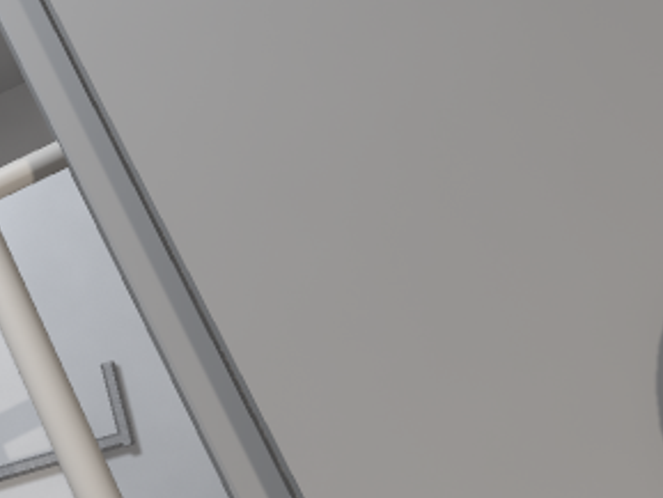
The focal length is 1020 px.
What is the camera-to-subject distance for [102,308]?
0.395 meters

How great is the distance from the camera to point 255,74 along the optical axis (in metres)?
0.228

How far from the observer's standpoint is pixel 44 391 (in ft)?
0.832

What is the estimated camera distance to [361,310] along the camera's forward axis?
0.711 ft
